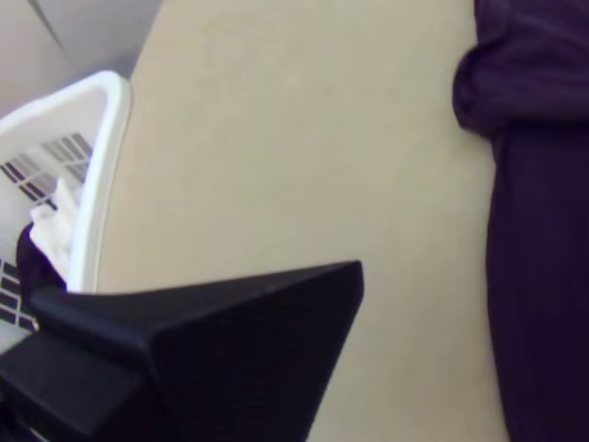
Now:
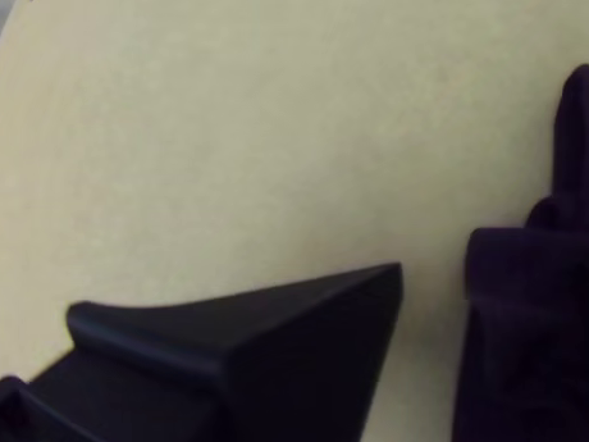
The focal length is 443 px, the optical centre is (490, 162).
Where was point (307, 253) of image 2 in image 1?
[385, 32]
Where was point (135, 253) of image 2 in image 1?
[291, 55]
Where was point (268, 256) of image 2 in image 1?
[366, 37]
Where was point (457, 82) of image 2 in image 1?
out of view
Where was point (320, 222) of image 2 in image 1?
[390, 22]
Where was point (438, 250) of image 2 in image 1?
[443, 21]
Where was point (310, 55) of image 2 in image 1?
out of view
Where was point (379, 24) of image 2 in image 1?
out of view
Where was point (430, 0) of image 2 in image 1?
out of view
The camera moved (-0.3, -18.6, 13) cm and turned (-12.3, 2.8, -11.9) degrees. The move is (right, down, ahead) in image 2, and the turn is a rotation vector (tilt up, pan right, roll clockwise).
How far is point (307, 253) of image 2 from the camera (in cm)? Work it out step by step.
In image 1: (385, 32)
Lens distortion: too large to triangulate
Estimated depth ≈ 12.3 cm
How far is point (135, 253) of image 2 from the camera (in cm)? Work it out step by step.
In image 1: (291, 55)
Lens distortion: too large to triangulate
Estimated depth ≈ 11.2 cm
